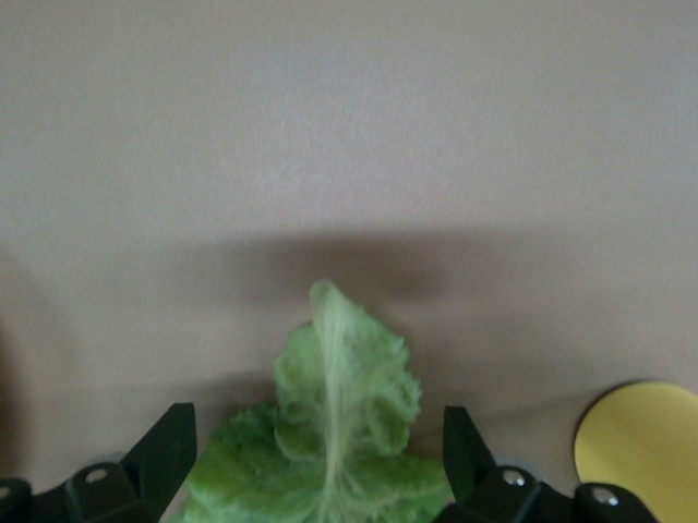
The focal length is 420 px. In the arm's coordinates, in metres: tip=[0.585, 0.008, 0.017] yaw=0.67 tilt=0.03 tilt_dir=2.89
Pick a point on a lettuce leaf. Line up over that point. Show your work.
Lettuce leaf: pixel (333, 441)
Spot straight below the gripper: (324, 412)
Error right in the picture ≈ 0.003 m
Error up in the picture ≈ -0.012 m
Picture right, in the arm's axes = (cos(yaw), sin(yaw)) = (cos(0.67), sin(0.67)) = (0.784, 0.621)
Picture up, in the arm's axes = (-sin(yaw), cos(yaw)) = (-0.621, 0.784)
Move = error right × picture right + error up × picture up = 0.003 × (0.784, 0.621) + (-0.012) × (-0.621, 0.784) = (0.010, -0.008) m
Goal = tip + move = (0.585, 0.008) + (0.010, -0.008) = (0.595, 0.000) m
Distance to move = √(0.010² + (-0.008)²) = 0.013 m
Already lined up (within 0.02 m)? 0.013 < 0.02, so yes
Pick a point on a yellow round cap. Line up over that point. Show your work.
Yellow round cap: pixel (638, 437)
Spot straight below the gripper: (324, 412)
Error right in the picture ≈ 0.120 m
Error up in the picture ≈ -0.008 m
Picture right, in the arm's axes = (cos(yaw), sin(yaw)) = (cos(0.67), sin(0.67)) = (0.784, 0.621)
Picture up, in the arm's axes = (-sin(yaw), cos(yaw)) = (-0.621, 0.784)
Move = error right × picture right + error up × picture up = 0.120 × (0.784, 0.621) + (-0.008) × (-0.621, 0.784) = (0.099, 0.068) m
Goal = tip + move = (0.585, 0.008) + (0.099, 0.068) = (0.684, 0.076) m
Distance to move = √(0.099² + 0.068²) = 0.120 m
Already lined up (within 0.02 m)? 0.120 ≥ 0.02, so no
